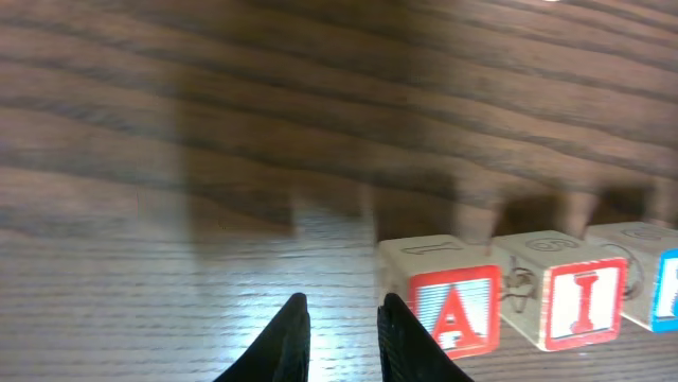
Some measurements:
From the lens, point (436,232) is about 13 centimeters away.
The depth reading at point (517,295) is 12 centimeters.
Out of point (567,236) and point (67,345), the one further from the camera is point (567,236).
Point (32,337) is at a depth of 11 centimeters.
